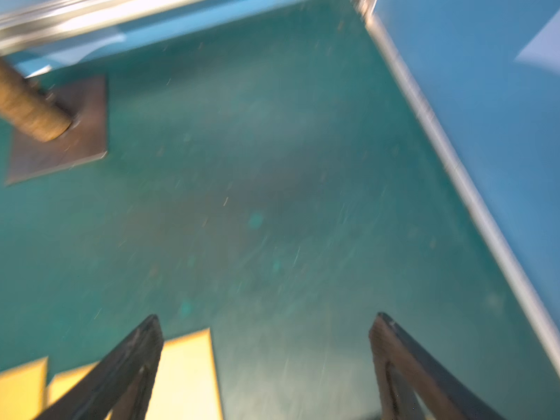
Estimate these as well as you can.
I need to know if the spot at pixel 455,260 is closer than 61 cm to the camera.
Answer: Yes
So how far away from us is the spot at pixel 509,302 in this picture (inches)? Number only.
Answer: 10.3
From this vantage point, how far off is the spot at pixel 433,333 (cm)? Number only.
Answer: 25.3
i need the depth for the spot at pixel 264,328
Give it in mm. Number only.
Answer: 255
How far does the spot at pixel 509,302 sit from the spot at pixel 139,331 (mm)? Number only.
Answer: 333
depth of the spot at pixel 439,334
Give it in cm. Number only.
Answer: 25.2
